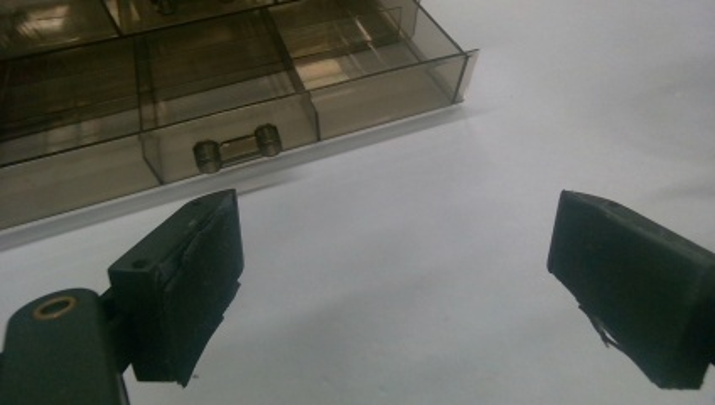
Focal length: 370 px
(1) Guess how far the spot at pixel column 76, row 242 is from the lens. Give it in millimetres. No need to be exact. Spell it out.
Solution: One hundred forty-eight millimetres.
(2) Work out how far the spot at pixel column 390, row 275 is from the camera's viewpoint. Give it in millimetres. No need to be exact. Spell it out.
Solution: One hundred forty-one millimetres.
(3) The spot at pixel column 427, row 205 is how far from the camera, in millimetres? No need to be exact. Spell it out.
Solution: One hundred fifty-nine millimetres.
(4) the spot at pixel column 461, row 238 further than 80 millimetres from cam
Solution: Yes.
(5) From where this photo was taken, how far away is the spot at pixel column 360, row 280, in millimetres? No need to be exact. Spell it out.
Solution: One hundred forty millimetres.
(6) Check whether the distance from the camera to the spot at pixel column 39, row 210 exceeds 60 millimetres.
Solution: Yes.
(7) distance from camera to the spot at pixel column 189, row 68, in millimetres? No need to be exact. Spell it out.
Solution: Two hundred five millimetres.
